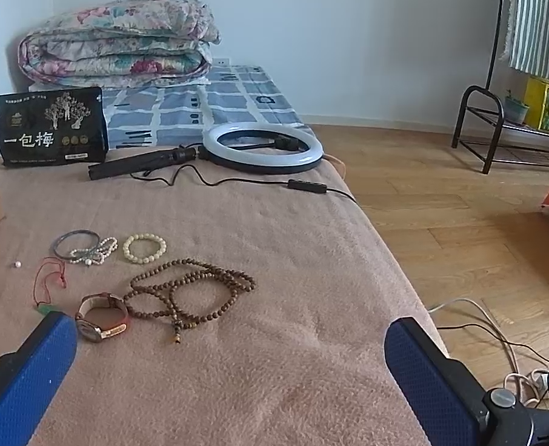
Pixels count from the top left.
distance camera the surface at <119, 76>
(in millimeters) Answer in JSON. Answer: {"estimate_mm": 1184}
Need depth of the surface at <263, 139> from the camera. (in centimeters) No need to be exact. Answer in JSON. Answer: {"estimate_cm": 87}
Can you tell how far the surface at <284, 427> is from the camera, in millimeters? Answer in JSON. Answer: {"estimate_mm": 300}
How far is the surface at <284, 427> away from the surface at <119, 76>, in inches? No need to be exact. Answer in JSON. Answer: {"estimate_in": 50}
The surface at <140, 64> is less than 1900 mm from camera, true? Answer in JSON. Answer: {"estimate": true}
